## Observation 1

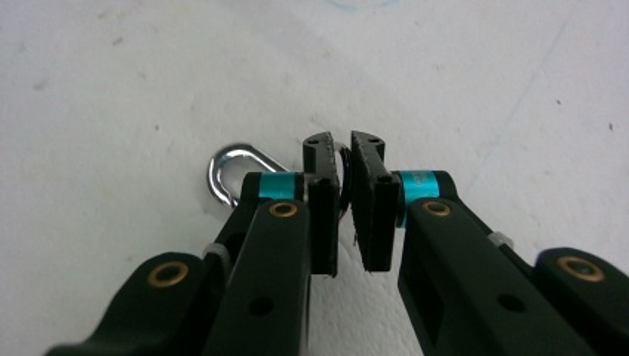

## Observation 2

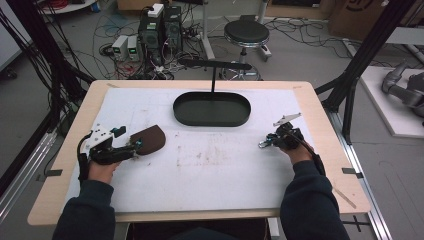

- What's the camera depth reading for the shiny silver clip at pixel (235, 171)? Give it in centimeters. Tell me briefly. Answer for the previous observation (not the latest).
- Roughly 11.9 cm.
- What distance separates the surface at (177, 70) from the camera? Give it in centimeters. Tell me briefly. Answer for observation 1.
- Estimated at 12.8 cm.
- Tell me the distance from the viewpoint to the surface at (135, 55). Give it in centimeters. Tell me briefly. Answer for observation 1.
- About 12.8 cm from the camera.
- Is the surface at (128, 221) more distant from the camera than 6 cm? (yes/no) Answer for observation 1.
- Yes.
